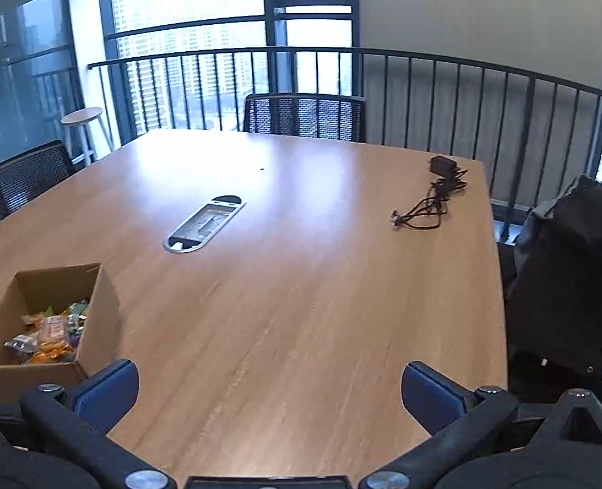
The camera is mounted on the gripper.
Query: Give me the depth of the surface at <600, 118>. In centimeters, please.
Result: 154.1cm
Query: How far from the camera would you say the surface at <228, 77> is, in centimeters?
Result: 219.0cm
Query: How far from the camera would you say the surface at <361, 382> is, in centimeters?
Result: 49.7cm
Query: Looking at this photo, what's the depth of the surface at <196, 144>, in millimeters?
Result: 1298mm
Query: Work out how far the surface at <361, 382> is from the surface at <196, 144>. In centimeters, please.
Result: 103.4cm
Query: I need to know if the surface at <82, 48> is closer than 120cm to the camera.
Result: No
